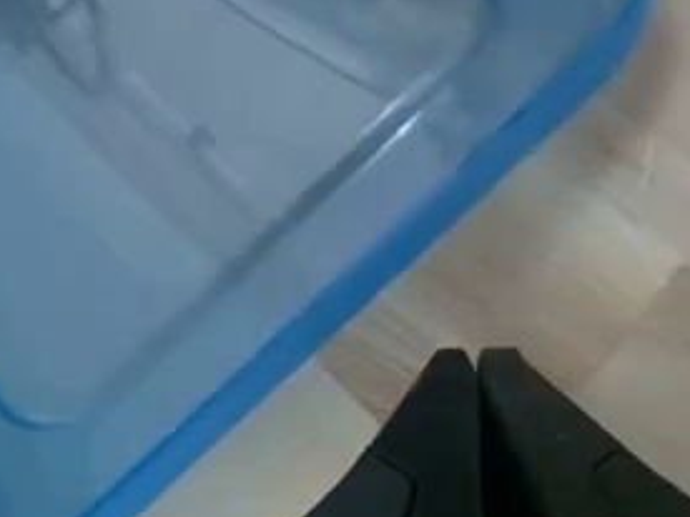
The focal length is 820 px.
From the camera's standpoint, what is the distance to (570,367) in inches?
4.22

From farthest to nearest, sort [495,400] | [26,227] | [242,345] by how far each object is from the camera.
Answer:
1. [26,227]
2. [242,345]
3. [495,400]

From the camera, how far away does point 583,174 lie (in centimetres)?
11.1

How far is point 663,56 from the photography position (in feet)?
0.360

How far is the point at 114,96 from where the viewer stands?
0.495ft

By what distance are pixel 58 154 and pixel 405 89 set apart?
0.067 meters

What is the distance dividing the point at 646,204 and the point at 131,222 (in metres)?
0.087

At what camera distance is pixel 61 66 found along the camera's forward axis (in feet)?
0.512

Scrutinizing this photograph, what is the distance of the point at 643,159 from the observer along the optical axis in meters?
0.108

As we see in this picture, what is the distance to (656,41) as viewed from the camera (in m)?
0.111

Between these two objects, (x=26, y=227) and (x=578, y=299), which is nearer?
(x=578, y=299)

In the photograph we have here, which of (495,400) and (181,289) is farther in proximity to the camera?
(181,289)

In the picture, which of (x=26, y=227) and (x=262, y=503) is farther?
(x=26, y=227)

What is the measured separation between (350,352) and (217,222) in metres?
0.035

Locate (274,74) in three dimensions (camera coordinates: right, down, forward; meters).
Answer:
(-0.012, -0.032, 0.140)

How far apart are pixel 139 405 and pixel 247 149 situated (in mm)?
47

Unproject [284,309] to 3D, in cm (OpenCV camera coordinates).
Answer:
(-0.9, 0.8, 13.0)

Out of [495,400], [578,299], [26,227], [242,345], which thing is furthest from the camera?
[26,227]

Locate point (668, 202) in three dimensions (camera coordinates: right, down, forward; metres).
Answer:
(0.043, -0.008, 0.106)

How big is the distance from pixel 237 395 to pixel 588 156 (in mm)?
64

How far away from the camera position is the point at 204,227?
0.139 meters

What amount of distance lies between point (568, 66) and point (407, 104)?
0.086ft

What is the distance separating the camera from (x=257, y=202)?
0.448 ft
